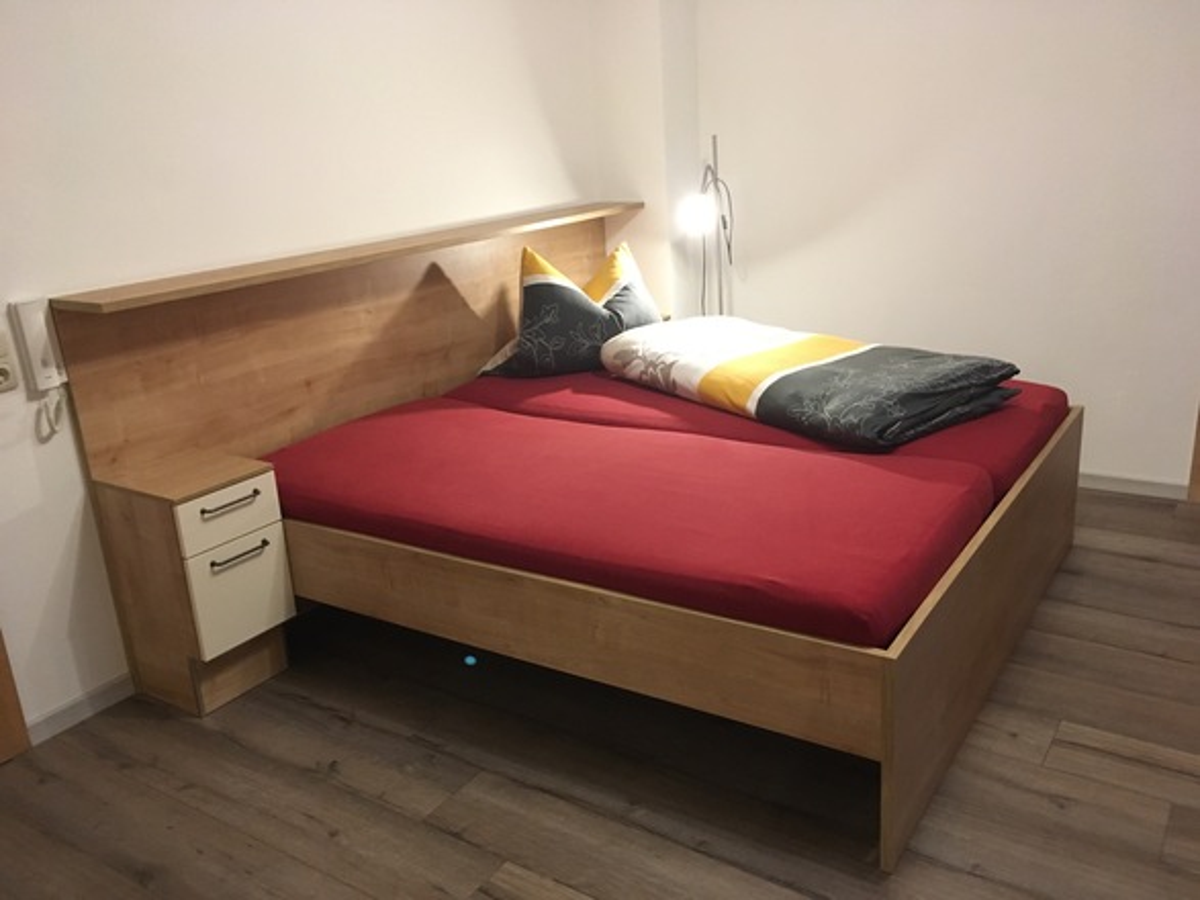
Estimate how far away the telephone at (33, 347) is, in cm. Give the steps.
Edges: (26, 300), (48, 392)
Real size across the view ≈ 23.8 cm
Apparent size = sqrt((48 - 26)^2 + (392 - 300)^2) = 95 px
Focal length ≈ 1000 px
Depth = focal length * real size / apparent size = 1000 * 23.8 / 95 = 250.5 cm
